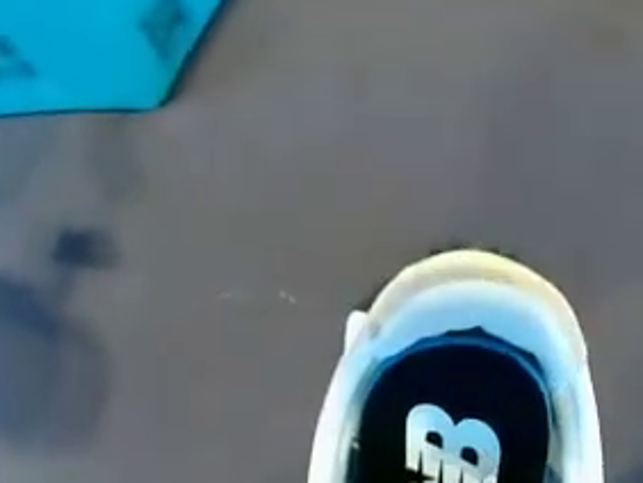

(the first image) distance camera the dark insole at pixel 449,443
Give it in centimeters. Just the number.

11.9

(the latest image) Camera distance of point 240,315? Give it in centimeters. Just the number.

23.1

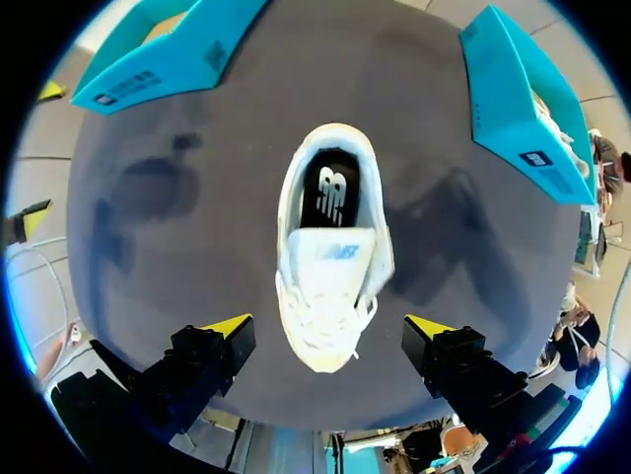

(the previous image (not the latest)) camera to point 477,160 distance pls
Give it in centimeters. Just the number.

23.4

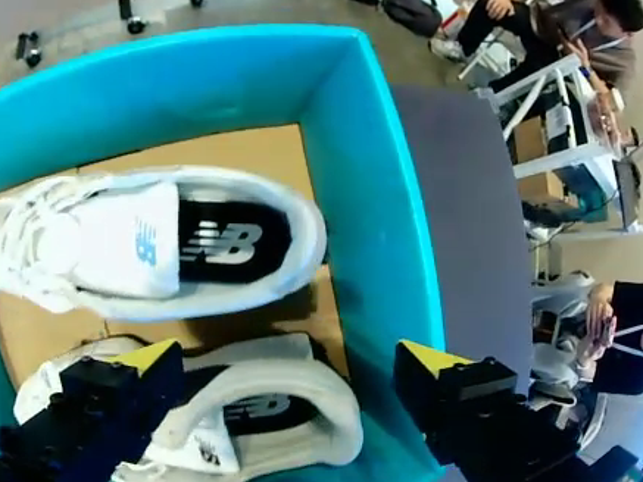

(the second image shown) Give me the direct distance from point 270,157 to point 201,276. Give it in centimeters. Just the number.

19.4

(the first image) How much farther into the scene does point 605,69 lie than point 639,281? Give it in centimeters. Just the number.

4.3

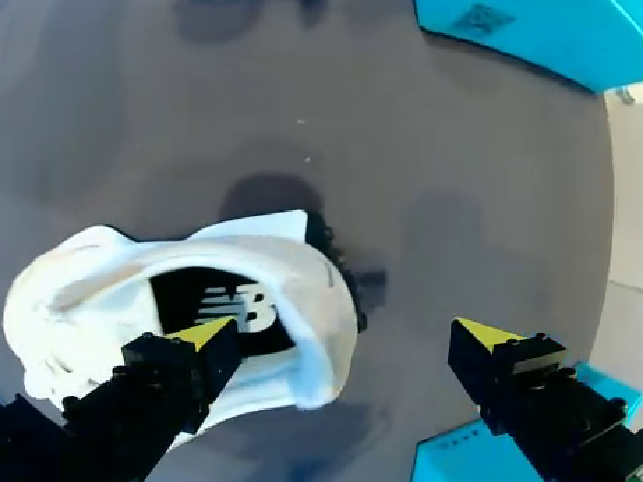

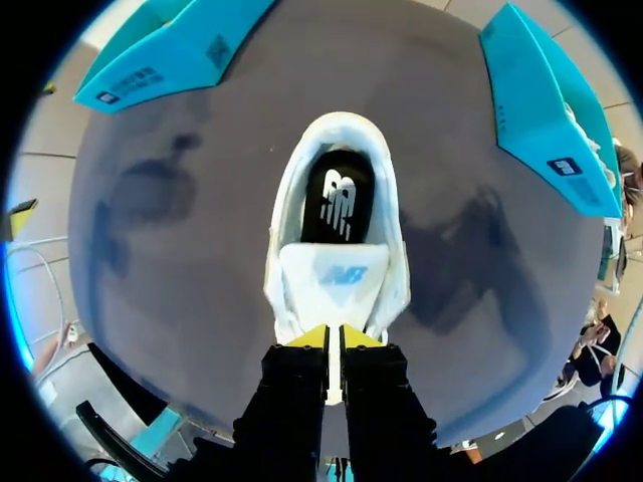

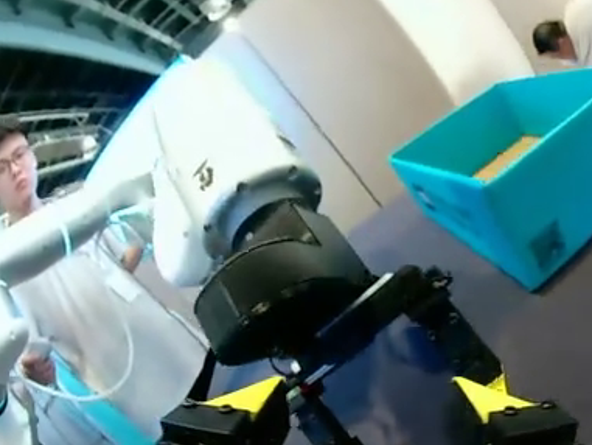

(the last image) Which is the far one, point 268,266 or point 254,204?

point 254,204

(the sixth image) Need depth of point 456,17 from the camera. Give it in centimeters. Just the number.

136.5

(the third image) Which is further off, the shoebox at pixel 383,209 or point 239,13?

point 239,13

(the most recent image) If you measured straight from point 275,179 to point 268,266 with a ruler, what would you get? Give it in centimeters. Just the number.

8.7

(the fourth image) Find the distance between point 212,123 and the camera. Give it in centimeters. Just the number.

18.1

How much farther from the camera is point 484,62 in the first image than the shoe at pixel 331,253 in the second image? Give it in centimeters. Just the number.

10.1

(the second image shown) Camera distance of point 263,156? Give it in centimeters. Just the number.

23.8

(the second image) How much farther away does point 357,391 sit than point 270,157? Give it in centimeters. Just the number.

7.2

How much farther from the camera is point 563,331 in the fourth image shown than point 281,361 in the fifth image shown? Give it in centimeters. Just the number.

19.4

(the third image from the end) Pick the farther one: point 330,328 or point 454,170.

point 454,170

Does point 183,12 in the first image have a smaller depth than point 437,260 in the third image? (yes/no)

Yes.

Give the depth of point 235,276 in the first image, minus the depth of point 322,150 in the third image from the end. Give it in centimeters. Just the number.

4.2

